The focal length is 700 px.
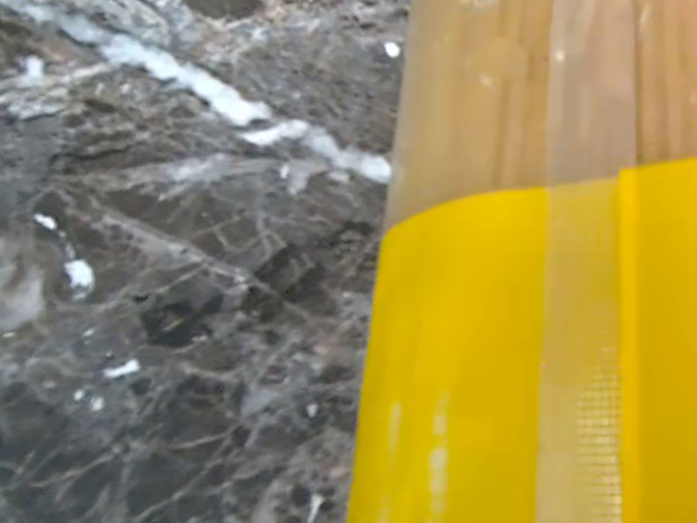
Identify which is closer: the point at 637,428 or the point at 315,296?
the point at 637,428

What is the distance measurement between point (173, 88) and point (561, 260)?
98 millimetres

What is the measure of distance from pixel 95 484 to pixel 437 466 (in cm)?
6.9

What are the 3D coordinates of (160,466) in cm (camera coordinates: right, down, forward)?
(-2.7, 3.0, 12.6)

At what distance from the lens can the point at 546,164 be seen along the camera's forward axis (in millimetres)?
91

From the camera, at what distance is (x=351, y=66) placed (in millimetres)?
146

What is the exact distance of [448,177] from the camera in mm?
99

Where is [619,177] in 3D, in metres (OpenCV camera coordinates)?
(0.034, -0.010, 0.084)

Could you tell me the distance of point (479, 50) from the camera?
4.16 inches

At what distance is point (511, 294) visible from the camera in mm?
83

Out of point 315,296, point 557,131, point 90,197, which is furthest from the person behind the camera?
point 90,197

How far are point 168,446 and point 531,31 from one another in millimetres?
84

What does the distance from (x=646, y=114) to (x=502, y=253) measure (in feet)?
0.088

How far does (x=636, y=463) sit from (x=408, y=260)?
42mm

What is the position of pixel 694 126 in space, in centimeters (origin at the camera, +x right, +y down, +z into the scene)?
(4.5, -1.7, 8.5)

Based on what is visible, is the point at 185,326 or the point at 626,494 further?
the point at 185,326

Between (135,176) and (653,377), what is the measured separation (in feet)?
0.356

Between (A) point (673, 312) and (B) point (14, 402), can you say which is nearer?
(A) point (673, 312)

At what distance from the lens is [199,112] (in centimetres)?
15.2

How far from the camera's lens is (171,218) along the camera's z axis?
0.472 feet

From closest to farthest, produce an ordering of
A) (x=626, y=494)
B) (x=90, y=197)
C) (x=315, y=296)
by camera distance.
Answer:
1. (x=626, y=494)
2. (x=315, y=296)
3. (x=90, y=197)

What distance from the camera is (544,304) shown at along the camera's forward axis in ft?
0.264

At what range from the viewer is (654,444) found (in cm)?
6.7
